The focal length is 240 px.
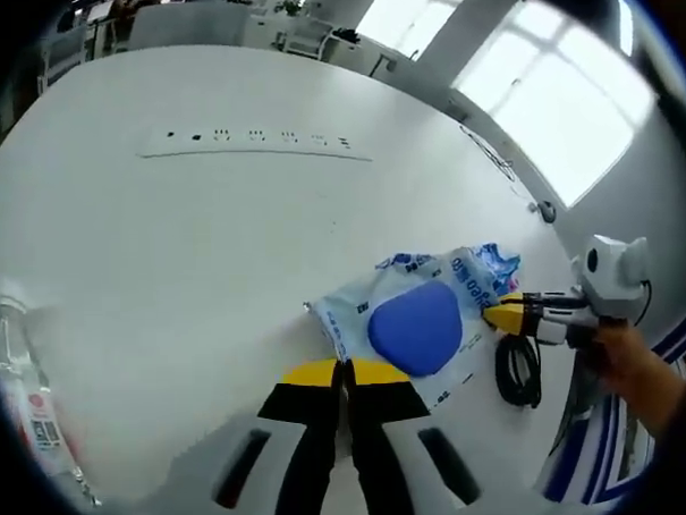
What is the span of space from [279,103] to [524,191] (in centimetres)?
139.8

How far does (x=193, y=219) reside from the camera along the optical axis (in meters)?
0.154

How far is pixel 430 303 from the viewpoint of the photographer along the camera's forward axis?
199mm

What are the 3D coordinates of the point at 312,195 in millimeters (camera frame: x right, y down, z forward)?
(-29, -59, 223)

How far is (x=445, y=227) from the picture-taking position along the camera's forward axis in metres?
0.306

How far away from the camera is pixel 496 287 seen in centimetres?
24.5

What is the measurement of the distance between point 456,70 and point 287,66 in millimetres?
2429

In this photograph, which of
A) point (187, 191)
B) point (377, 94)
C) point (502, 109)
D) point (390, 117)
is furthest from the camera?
point (502, 109)

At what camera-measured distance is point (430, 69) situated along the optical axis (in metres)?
2.002

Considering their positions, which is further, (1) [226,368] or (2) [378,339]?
(2) [378,339]

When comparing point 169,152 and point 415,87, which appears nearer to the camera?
point 169,152

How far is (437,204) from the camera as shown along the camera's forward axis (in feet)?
1.092

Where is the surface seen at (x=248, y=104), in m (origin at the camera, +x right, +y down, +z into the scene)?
(-0.136, -0.218, 0.272)

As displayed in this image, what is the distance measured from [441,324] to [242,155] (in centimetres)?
25.0

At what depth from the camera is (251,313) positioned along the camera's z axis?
5.56 inches

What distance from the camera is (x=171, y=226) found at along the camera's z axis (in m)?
0.143

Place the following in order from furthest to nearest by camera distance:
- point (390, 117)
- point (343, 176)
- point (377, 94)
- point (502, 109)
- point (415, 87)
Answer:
1. point (415, 87)
2. point (502, 109)
3. point (377, 94)
4. point (390, 117)
5. point (343, 176)

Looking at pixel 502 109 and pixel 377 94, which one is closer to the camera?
pixel 377 94

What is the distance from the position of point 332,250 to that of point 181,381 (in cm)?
15.1

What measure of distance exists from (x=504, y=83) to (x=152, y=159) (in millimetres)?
2713

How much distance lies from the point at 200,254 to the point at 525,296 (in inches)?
12.03

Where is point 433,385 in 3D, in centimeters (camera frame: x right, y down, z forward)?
(7.4, 10.4, 16.4)

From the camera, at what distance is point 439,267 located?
0.768 feet
